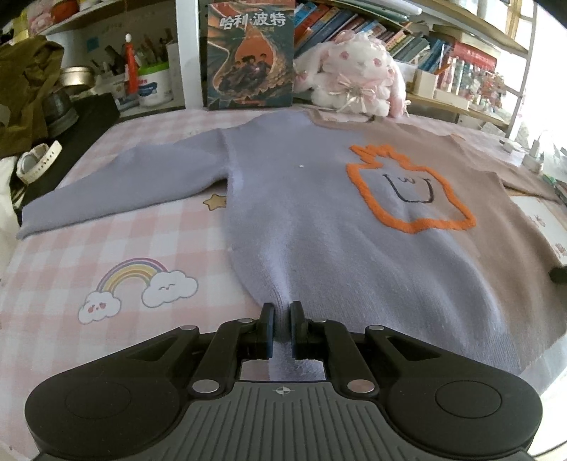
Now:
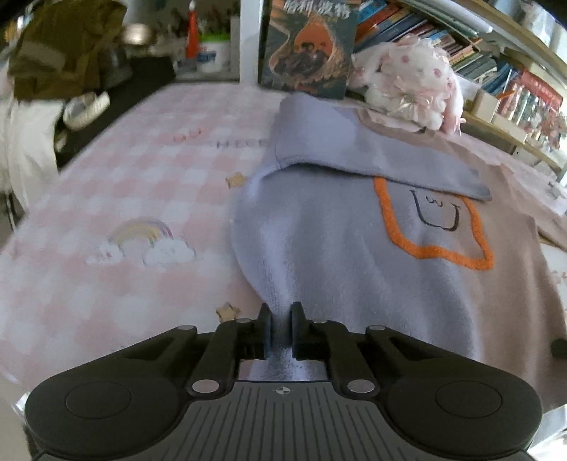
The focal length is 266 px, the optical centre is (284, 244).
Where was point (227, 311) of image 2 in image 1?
hidden
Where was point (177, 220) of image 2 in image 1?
[167, 253]
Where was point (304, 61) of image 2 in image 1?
[248, 75]
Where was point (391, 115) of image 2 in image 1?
[340, 111]
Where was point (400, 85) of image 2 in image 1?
[344, 81]
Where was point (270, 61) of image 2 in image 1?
[213, 82]
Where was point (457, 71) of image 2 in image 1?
[393, 57]
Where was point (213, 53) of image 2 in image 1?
[153, 84]
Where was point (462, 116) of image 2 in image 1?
[407, 98]
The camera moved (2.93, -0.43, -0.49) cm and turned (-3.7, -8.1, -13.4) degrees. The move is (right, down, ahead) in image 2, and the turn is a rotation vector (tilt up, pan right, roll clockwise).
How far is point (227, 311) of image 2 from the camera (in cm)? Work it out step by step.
In image 1: hidden, so can't triangulate
Depth ≈ 17.3 cm
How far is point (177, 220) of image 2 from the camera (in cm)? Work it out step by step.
In image 1: (167, 253)
Lens distortion: too large to triangulate
Depth ≈ 22.0 cm
